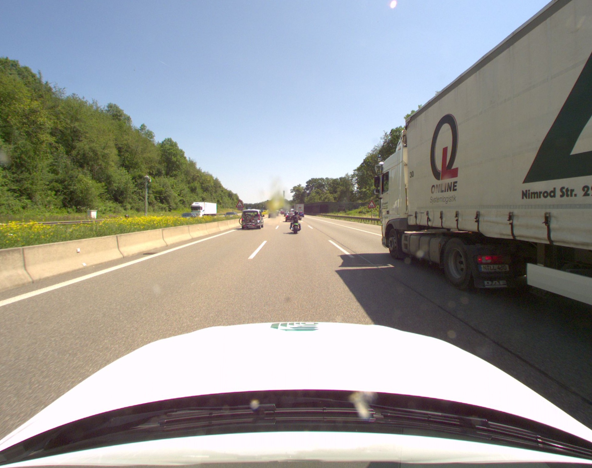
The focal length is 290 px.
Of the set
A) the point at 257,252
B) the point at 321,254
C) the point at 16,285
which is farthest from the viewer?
the point at 257,252

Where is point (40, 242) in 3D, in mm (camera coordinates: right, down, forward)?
(-6596, 203, 7525)

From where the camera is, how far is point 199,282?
665 centimetres

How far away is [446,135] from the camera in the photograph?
589cm

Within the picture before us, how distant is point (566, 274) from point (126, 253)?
37.4 feet

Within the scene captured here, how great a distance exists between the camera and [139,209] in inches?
2488

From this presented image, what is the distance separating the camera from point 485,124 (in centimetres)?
473

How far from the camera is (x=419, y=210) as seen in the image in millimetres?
7371

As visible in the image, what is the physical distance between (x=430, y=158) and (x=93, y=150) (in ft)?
198

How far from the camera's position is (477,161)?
16.4 feet

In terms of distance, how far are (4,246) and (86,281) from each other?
6.05 feet

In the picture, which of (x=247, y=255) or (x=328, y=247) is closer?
(x=247, y=255)

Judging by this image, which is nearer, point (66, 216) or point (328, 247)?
point (328, 247)

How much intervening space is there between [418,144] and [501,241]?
3.11m

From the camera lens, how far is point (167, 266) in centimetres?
876

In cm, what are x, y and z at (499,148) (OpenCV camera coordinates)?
(309, -128, 444)

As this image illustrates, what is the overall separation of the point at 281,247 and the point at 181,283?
6573 mm

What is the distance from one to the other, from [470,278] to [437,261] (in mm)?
1223

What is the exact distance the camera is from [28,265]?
6617 millimetres

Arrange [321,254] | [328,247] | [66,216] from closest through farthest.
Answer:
[321,254] → [328,247] → [66,216]

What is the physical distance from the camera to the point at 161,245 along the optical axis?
13.0 meters

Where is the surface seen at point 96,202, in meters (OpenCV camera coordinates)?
(-31.05, -4.92, 45.09)

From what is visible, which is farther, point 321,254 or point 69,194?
point 69,194
